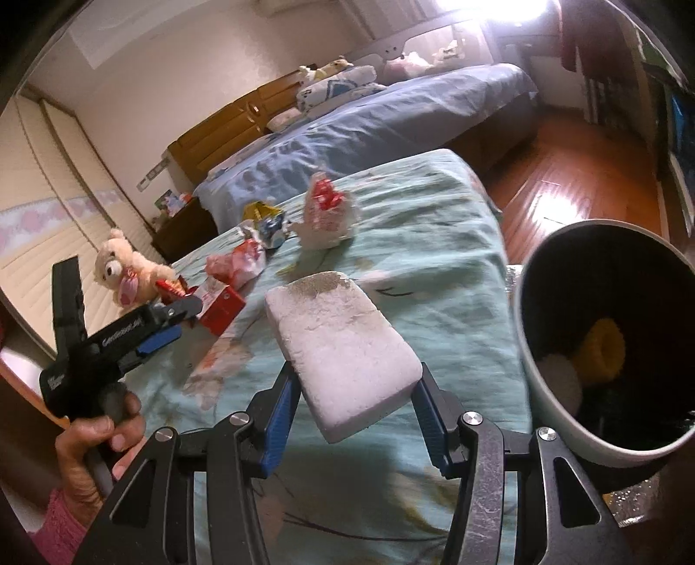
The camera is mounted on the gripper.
camera depth of pixel (x=538, y=158) = 40.9 inches
pixel (x=280, y=473) or pixel (x=210, y=343) in front = Pixel (x=280, y=473)
pixel (x=458, y=464)/pixel (x=355, y=271) closer to camera = Pixel (x=458, y=464)
